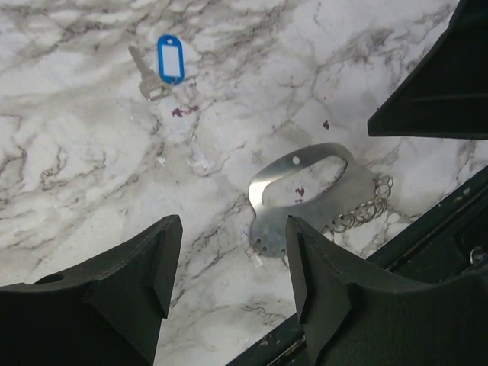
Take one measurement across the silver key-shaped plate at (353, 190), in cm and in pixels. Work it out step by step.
True span ≈ 7.9 cm
Opposite edges: (282, 157), (323, 228)
Span in pixels = √((323 − 282)² + (228 − 157)²) = 82 px
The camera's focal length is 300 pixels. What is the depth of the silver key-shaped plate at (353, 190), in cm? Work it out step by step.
Depth = focal length × true span / span in pixels = 300 × 7.9 / 82 = 28.9 cm
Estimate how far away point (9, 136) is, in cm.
22.1
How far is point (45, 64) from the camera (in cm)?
23.7
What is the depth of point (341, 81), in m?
0.33
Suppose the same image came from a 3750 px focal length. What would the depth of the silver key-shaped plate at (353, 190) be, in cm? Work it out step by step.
Depth = focal length × true span / span in pixels = 3750 × 7.9 / 82 = 361.3 cm
